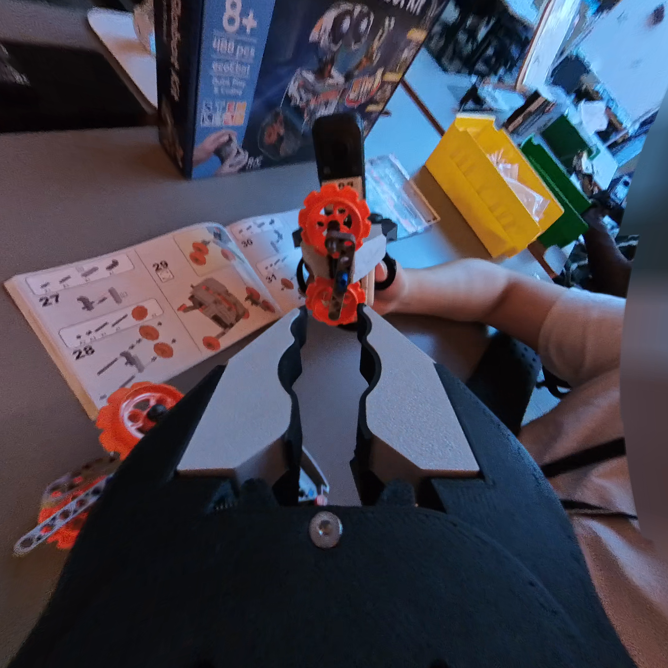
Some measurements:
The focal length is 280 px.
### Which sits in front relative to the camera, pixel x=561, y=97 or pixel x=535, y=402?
pixel x=535, y=402

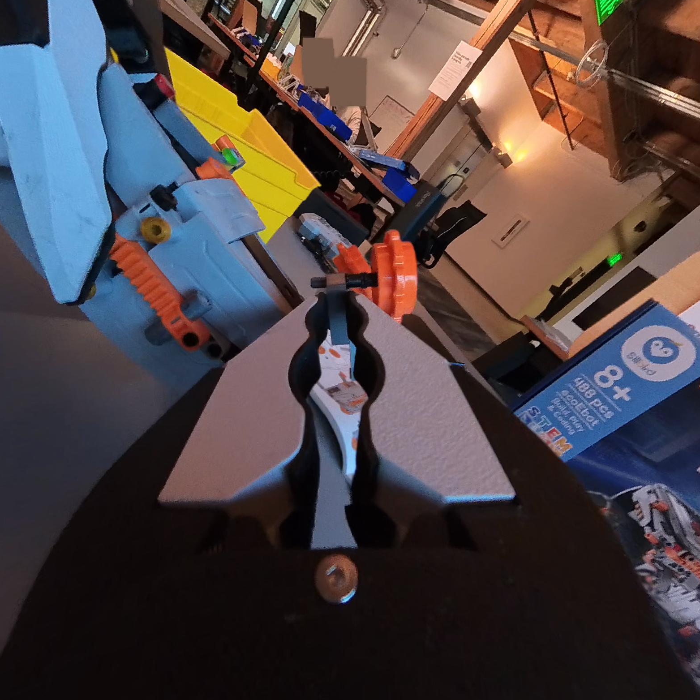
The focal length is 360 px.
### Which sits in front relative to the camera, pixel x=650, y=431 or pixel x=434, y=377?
pixel x=434, y=377

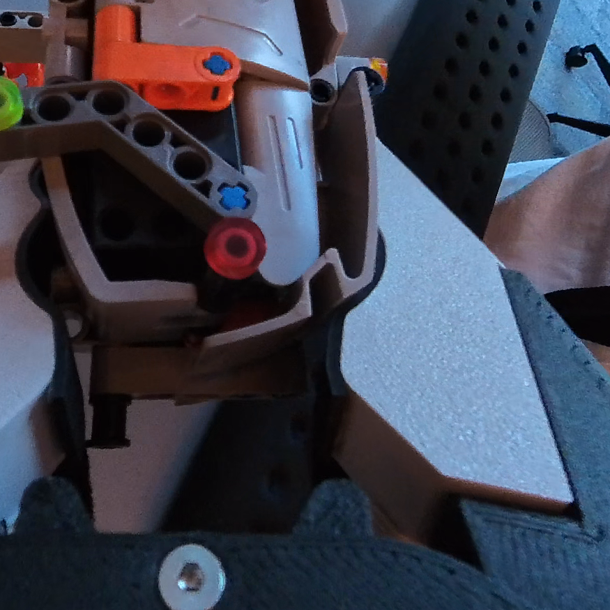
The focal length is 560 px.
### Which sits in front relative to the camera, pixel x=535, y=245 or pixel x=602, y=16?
pixel x=535, y=245

